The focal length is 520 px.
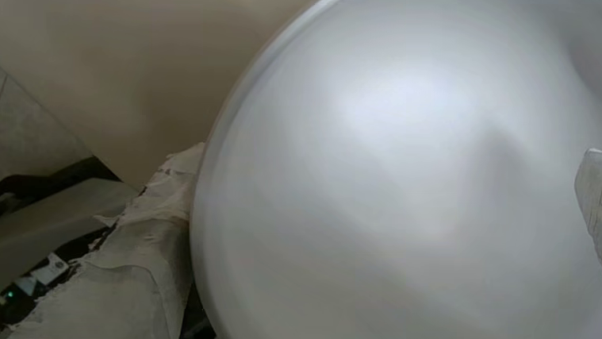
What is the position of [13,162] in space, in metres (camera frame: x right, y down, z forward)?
(-0.568, -0.012, 1.096)

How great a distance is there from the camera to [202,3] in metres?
0.151

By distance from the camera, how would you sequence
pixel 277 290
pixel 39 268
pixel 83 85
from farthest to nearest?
pixel 39 268 → pixel 83 85 → pixel 277 290

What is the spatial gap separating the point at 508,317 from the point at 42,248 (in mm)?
901

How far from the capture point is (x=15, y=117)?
1068 millimetres

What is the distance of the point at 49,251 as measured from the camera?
90.4cm

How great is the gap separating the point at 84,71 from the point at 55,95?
0.037ft

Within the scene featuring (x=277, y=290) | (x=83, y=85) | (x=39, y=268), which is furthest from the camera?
(x=39, y=268)

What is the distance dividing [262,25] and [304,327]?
0.086 metres

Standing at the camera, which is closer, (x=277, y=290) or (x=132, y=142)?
(x=277, y=290)

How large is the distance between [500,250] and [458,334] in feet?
0.092

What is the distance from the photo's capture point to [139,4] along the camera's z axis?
0.150 meters

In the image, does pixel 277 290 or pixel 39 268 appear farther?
pixel 39 268

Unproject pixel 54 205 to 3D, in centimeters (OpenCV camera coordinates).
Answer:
(-39.4, 5.9, 87.9)

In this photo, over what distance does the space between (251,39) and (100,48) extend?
42 millimetres

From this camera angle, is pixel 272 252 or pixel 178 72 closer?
pixel 272 252

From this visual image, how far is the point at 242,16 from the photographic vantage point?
0.153m

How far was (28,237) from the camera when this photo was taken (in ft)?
2.892

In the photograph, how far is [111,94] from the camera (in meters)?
0.158

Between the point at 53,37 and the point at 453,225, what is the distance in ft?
0.414

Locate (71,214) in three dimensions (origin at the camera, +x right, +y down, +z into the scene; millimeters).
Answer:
(-364, 74, 870)

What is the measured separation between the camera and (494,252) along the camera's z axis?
0.149 meters

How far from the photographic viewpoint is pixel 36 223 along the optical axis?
878 mm
